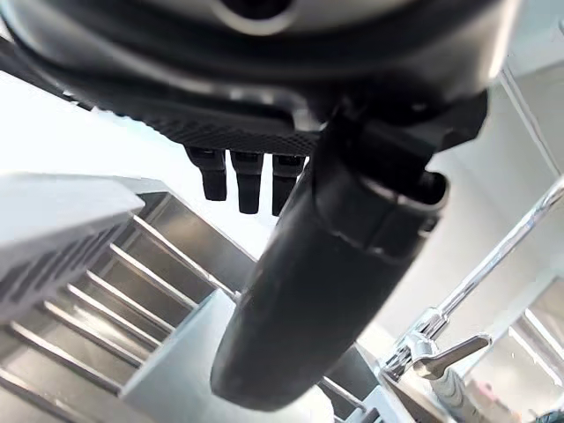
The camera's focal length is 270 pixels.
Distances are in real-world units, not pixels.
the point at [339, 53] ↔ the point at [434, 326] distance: 49.4 cm.
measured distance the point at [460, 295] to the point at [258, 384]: 48.5 cm.
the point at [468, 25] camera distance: 4.1 cm.
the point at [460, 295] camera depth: 45.9 cm.
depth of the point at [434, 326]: 43.8 cm.
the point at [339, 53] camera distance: 4.5 cm.
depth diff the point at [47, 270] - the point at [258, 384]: 5.8 cm.
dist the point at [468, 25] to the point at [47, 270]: 19.5 cm.
